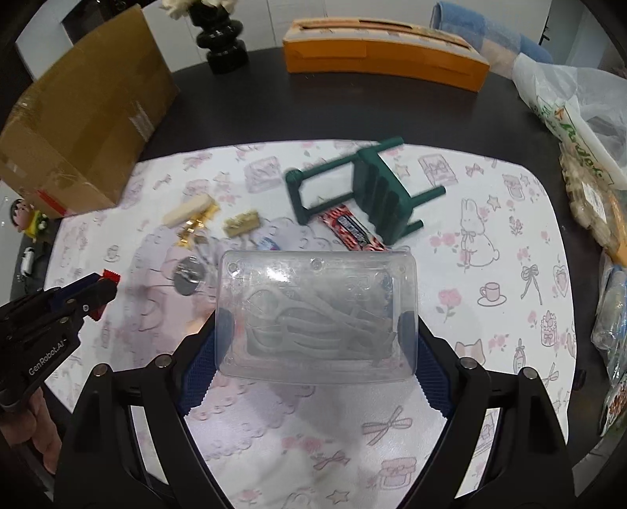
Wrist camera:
<question>whether the point at (x=394, y=92) is farther from the viewer than the point at (x=379, y=368)</question>
<answer>yep</answer>
<question>whether the point at (x=345, y=226) is farther from the viewer than the point at (x=413, y=284)</question>
<answer>yep</answer>
<question>whether the point at (x=350, y=54) is farther from the viewer than the point at (x=245, y=210)</question>
<answer>yep</answer>
<question>So how far away from us is the point at (x=319, y=105) in this picture in cm?</question>
<answer>approximately 27.2 cm</answer>
<question>What distance separates the point at (x=245, y=210) from the point at (x=379, y=368) in cm?</question>
<answer>approximately 18.4 cm</answer>
